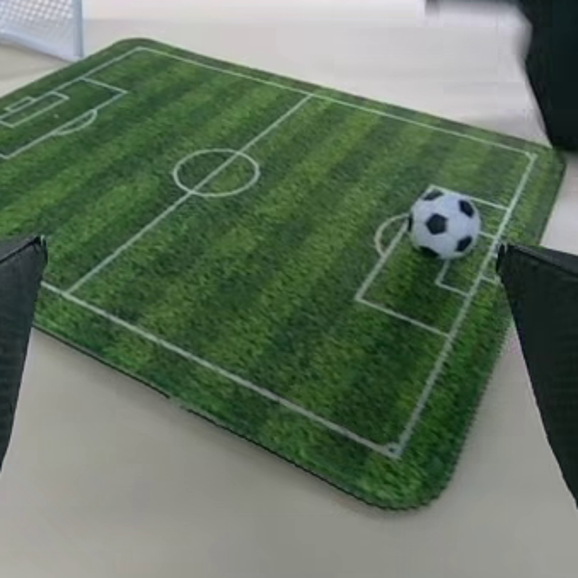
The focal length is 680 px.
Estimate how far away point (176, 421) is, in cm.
16.8
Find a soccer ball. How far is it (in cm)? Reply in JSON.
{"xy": [442, 222], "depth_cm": 21.7}
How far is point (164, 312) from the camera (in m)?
0.199
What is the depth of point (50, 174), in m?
0.262
